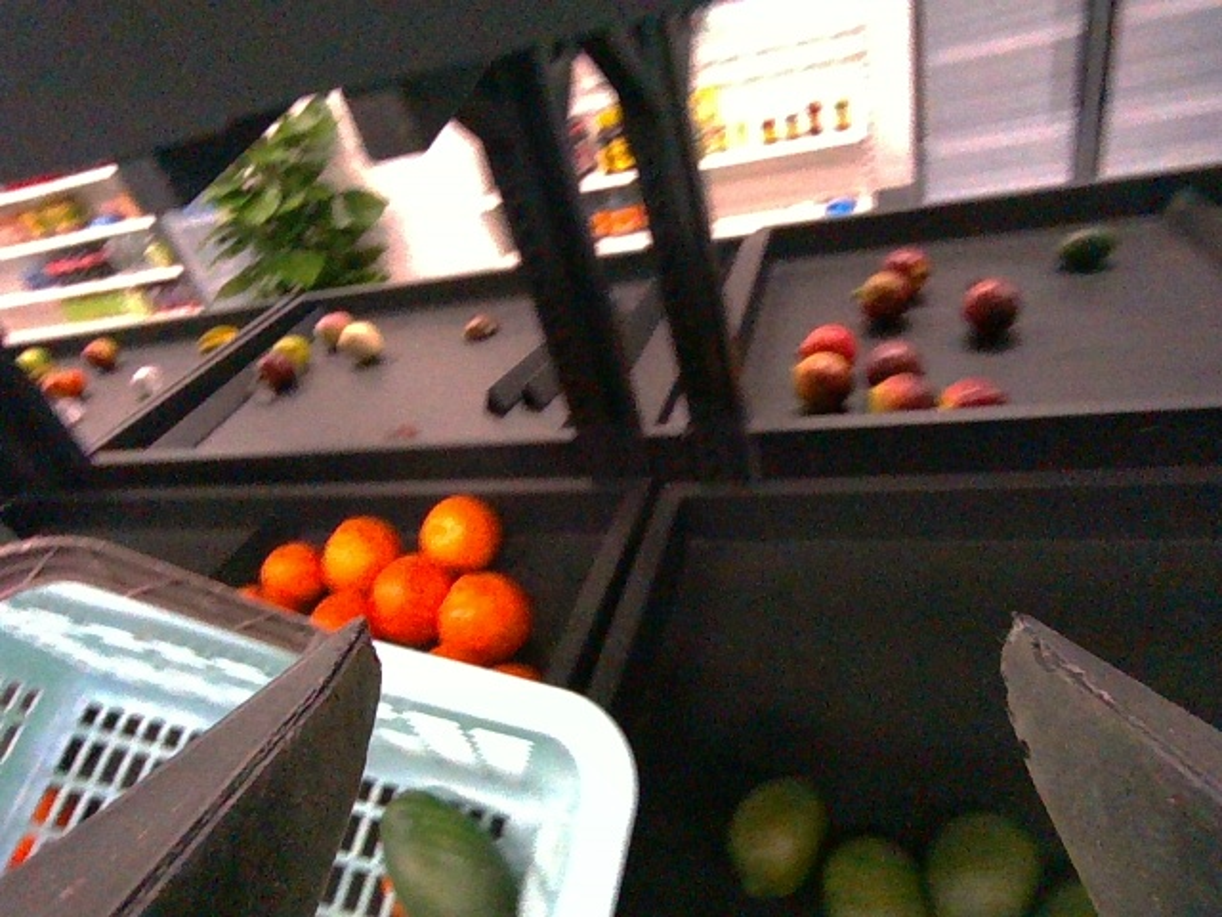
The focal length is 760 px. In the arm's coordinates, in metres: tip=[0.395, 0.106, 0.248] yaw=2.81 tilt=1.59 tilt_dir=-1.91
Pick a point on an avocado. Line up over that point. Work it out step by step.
Avocado: at (442, 858)
Where the gripper would land: below the picture
Gap right in the picture ~ -0.146 m
Gap up in the picture ~ 0.136 m
Picture right, in the arm's axes = (cos(yaw), sin(yaw)) = (cos(2.81), sin(2.81)) = (-0.946, 0.326)
Picture up, in the arm's axes = (-sin(yaw), cos(yaw)) = (-0.326, -0.946)
Move = gap right * picture right + gap up * picture up = -0.146 * (-0.946, 0.326) + 0.136 * (-0.326, -0.946) = (0.094, -0.176) m
Target = tip + move = (0.395, 0.106) + (0.094, -0.176) = (0.489, -0.070) m
Distance to move = sqrt(0.094**2 + (-0.176)**2) = 0.200 m
Lined up to begin with (within 0.02 m)? 0.200 >= 0.02, so no
